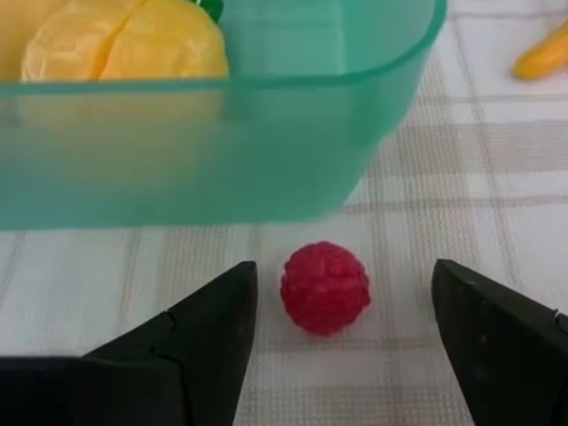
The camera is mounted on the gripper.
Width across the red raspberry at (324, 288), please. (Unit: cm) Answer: It measures about 2.2 cm.
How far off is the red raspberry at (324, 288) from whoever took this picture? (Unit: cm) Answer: Somewhere near 9.7 cm.
